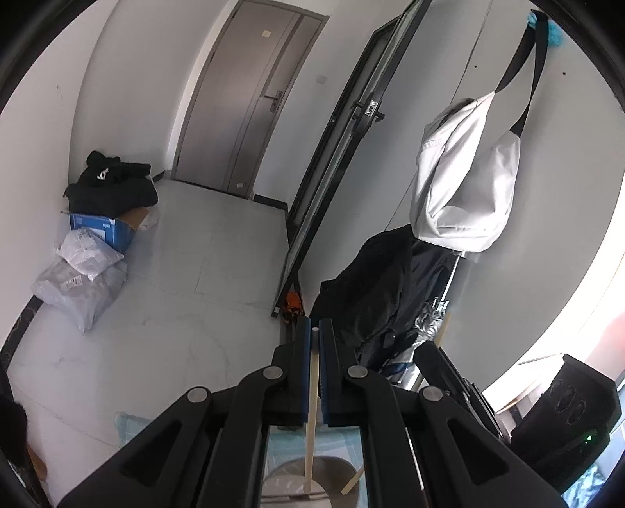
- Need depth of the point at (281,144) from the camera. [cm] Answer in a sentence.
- The depth of the point at (281,144) is 195.3 cm.
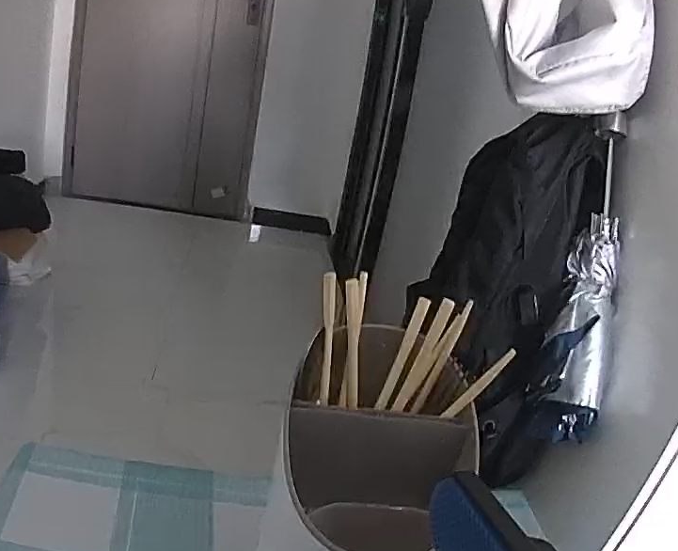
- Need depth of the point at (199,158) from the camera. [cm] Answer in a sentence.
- The depth of the point at (199,158) is 244.0 cm.
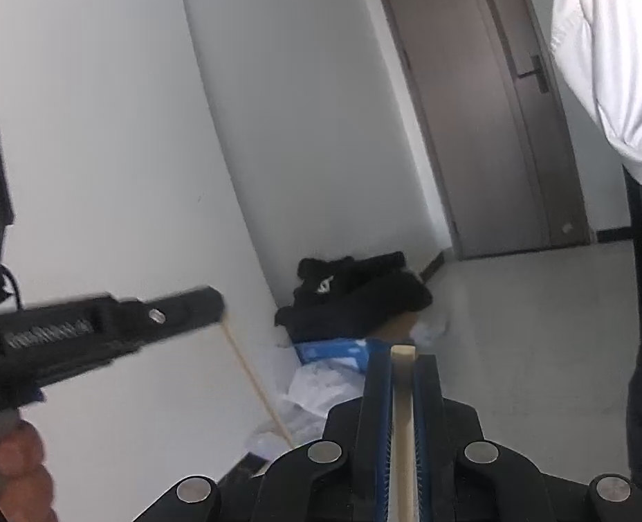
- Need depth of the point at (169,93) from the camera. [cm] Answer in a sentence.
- The depth of the point at (169,93) is 119.0 cm.
